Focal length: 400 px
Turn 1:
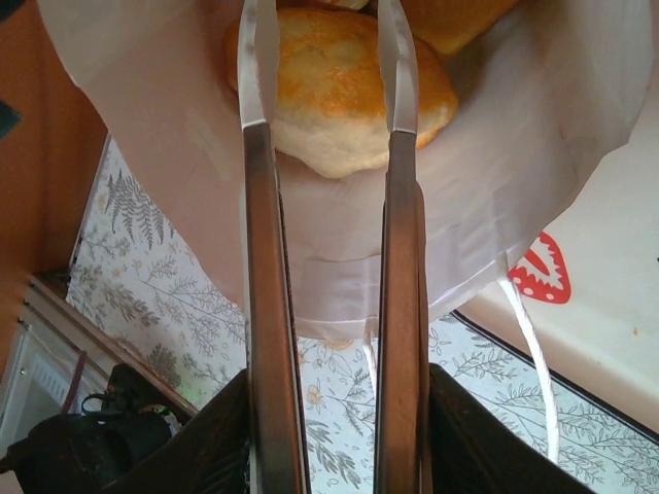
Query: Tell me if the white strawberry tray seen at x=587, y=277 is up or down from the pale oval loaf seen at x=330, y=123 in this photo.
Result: Down
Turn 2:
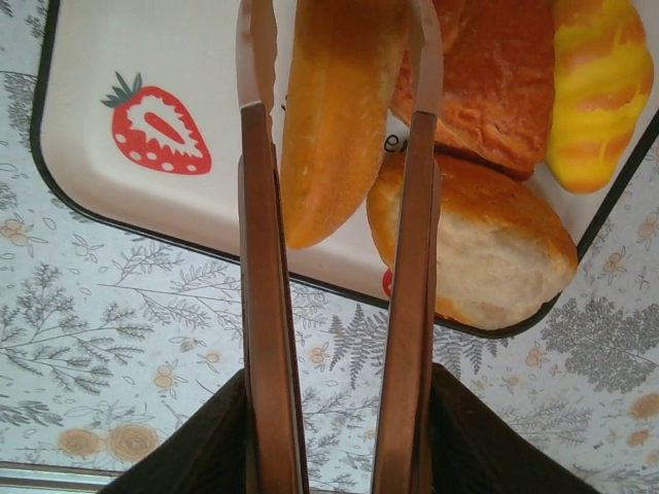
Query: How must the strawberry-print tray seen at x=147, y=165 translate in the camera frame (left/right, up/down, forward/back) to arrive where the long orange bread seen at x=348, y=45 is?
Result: Right 118 mm / up 34 mm / back 73 mm
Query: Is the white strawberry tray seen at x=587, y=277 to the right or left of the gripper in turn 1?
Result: Right
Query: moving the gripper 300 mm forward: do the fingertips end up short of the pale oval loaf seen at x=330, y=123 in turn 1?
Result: No
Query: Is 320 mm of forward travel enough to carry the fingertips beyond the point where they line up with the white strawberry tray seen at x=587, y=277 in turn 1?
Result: Yes
